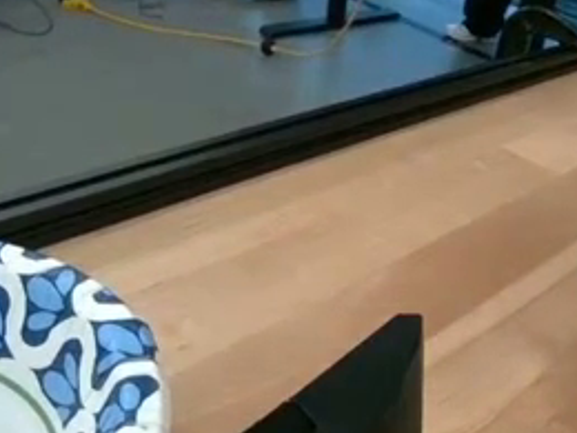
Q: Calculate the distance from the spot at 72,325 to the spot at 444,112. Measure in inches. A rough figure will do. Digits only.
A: 13
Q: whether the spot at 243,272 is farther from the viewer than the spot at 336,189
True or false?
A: False
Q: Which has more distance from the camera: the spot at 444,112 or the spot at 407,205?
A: spot at 444,112
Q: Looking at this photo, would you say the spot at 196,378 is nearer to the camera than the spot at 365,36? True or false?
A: True
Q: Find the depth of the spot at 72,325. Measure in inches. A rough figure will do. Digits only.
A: 10
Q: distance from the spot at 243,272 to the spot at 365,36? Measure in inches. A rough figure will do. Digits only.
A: 105
